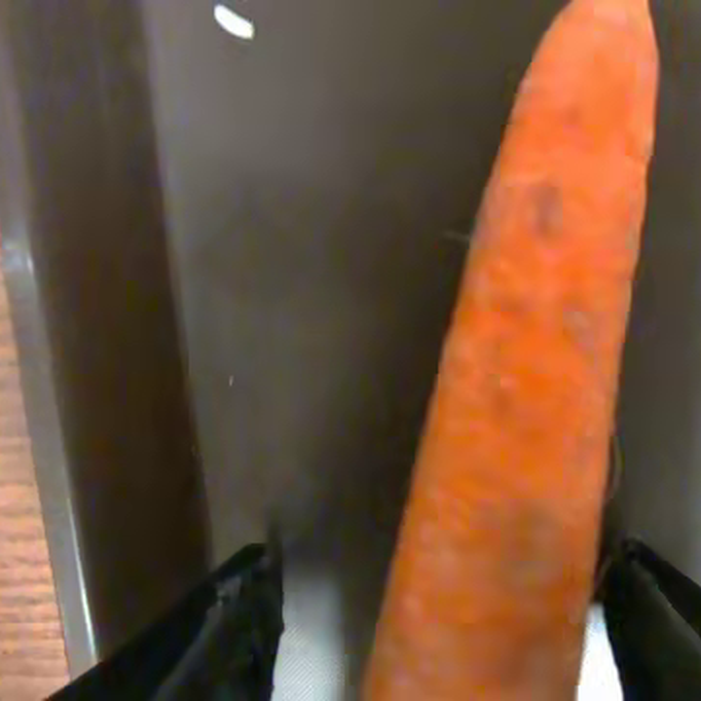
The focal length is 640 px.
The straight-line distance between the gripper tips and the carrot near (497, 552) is 3 centimetres.
